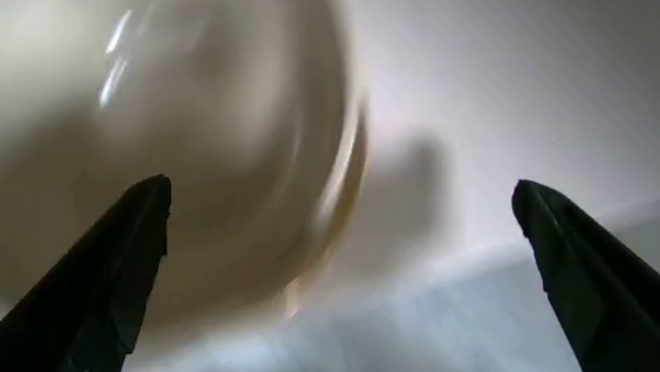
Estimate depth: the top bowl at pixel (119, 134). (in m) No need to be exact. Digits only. 0.22
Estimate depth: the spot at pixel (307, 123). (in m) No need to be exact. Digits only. 0.20
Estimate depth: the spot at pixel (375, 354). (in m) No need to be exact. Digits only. 0.18
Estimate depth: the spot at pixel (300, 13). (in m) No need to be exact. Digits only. 0.20
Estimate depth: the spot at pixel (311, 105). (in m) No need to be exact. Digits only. 0.20
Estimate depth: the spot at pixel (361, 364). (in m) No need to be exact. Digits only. 0.18
